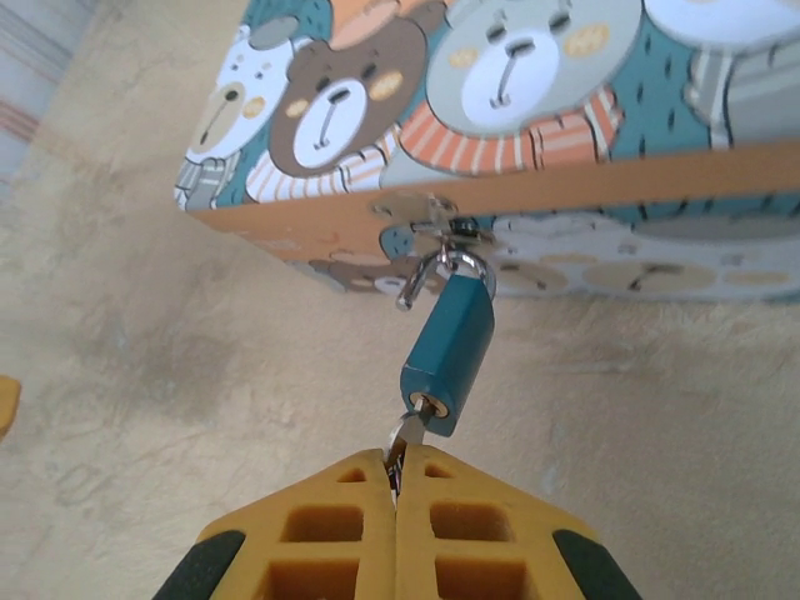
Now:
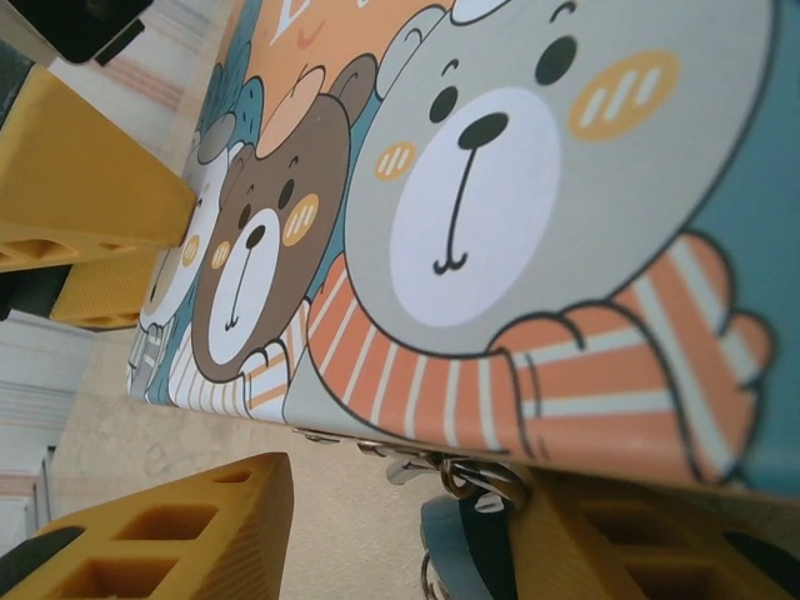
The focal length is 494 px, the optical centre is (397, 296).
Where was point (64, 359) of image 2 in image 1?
out of view
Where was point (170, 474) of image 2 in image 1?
[113, 487]
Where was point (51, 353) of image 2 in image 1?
out of view
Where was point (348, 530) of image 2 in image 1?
hidden
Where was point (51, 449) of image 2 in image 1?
out of view
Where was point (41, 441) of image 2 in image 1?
out of view
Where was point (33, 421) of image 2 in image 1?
out of view
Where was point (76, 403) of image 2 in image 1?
out of view
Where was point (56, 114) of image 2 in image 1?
out of view
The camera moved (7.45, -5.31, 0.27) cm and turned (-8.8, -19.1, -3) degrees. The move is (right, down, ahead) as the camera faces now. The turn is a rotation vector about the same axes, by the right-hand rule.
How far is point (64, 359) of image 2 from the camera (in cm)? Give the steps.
In image 1: out of view, so can't triangulate
Depth by eye ≈ 61.2 cm
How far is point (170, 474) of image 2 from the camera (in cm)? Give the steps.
In image 1: (113, 487)
Lens distortion: small
Corrected for the turn = (113, 487) rotated by (8.8, 19.1, 3) degrees = (304, 378)
Parallax in x = 304 − 170 = 134 px
Pixels from centre = 304 − 397 = -93 px
Depth = (focal length × move right − pixels from centre × move ahead) ÷ parallax = (494 × 7.45 − (-93) × 0.27) ÷ 134 = (3680.3 − (-25.11)) ÷ 134 = 3705.41 ÷ 134 = 27.7 cm
